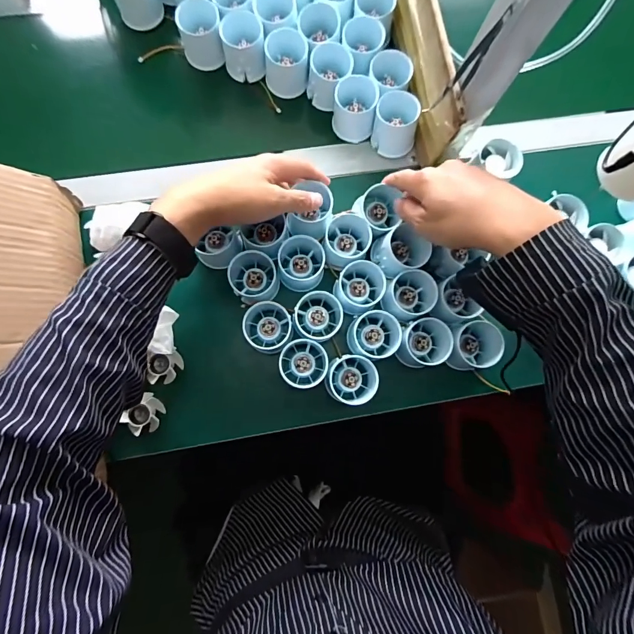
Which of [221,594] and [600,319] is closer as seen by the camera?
[600,319]

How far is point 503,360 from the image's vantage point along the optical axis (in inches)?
16.51

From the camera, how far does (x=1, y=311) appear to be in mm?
343

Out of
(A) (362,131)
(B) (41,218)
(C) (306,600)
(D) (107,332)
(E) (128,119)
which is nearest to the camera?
(D) (107,332)

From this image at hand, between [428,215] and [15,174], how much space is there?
0.40 m

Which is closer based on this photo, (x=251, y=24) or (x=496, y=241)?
(x=496, y=241)

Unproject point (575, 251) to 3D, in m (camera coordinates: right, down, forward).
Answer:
(0.188, -0.047, 0.273)

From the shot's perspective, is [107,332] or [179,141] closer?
[107,332]

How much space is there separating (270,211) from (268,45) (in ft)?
0.86

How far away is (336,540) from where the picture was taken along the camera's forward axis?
50.5 centimetres

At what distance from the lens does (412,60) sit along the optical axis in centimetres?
45.2

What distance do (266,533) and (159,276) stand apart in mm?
413

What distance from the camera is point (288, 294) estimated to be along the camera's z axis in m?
0.46

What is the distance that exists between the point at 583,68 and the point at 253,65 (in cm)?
79.9

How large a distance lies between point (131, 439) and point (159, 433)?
0.03 m

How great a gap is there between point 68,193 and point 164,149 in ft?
2.75

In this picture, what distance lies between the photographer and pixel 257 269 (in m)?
0.43

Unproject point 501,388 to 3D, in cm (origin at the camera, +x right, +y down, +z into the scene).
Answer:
(21.6, 8.3, 44.0)

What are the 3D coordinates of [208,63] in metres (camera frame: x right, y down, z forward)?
(-0.144, -0.337, 0.501)

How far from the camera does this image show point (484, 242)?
0.981 ft

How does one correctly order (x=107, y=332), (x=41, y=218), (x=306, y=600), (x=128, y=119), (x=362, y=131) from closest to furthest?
1. (x=107, y=332)
2. (x=41, y=218)
3. (x=306, y=600)
4. (x=362, y=131)
5. (x=128, y=119)

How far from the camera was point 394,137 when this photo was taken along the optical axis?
18.55 inches

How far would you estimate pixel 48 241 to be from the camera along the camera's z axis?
0.38 metres
